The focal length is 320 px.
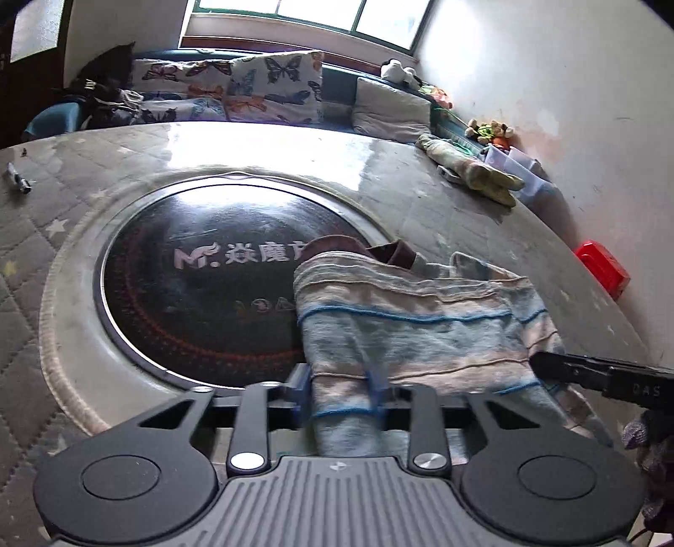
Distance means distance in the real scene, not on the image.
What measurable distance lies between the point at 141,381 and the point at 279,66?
188.0 cm

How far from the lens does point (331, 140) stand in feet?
1.560

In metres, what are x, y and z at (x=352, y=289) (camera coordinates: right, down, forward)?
(0.007, -0.002, 0.192)

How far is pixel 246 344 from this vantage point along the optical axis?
0.576 feet

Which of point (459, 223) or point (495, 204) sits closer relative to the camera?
point (459, 223)

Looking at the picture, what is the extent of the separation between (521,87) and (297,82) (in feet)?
5.015

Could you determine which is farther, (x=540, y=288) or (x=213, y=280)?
(x=540, y=288)

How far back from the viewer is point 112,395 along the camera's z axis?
0.404 ft

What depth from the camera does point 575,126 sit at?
50.07 inches

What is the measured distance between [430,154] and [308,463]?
62.9 cm

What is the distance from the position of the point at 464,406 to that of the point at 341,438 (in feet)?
0.216

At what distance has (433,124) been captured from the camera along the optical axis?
2059 millimetres

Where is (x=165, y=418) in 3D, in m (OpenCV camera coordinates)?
(-0.052, 0.037, 0.076)

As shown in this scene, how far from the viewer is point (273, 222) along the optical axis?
0.268 m

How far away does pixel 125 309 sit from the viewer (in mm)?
163

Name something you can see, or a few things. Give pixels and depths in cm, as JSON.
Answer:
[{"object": "dark round hob plate", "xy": [202, 286], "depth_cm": 19.5}, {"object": "striped garment", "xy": [413, 324], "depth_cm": 19.4}]

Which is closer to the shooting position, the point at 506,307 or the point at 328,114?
the point at 506,307

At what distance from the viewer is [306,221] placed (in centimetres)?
28.4
